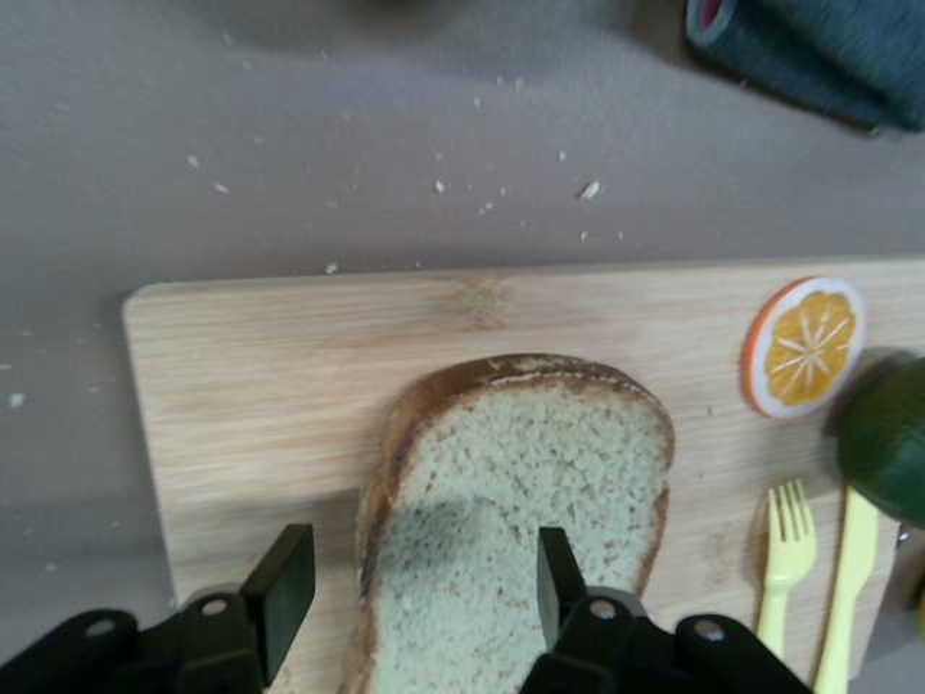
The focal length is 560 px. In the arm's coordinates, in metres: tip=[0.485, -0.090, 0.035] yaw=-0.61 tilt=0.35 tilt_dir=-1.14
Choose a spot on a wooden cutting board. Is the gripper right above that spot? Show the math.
Wooden cutting board: at (260, 376)
Where the gripper would land: (422, 537)
Gap right in the picture ≈ -0.042 m
Gap up in the picture ≈ 0.051 m
Picture right, in the arm's axes = (cos(yaw), sin(yaw)) = (cos(-0.61), sin(-0.61)) = (0.820, -0.573)
Picture up, in the arm's axes = (-sin(yaw), cos(yaw)) = (0.573, 0.820)
Move = gap right * picture right + gap up * picture up = -0.042 * (0.820, -0.573) + 0.051 * (0.573, 0.820) = (-0.005, 0.066) m
Target = tip + move = (0.485, -0.090) + (-0.005, 0.066) = (0.480, -0.024) m
Distance to move = sqrt((-0.005)^2 + 0.066^2) = 0.066 m
Lined up (within 0.02 m)? 0.066 >= 0.02, so no
